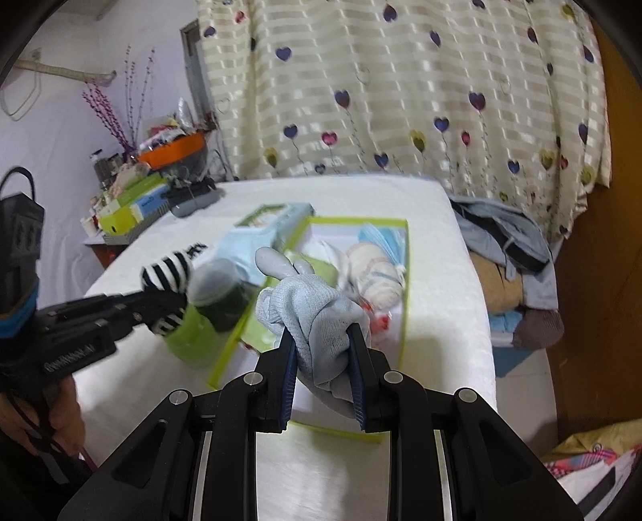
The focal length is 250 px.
(1) Depth check: which is nearer the camera, the spot at (220, 319) or the spot at (378, 340)? Answer in JSON.
Solution: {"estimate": "spot at (378, 340)"}
(2) What's farther from the viewpoint: the spot at (267, 162) or the spot at (429, 188)? Answer in JSON.
Solution: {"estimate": "spot at (267, 162)"}
(3) Is the spot at (295, 75) located more distant from the camera compared to the spot at (157, 162)? Answer in JSON.
Solution: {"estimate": false}
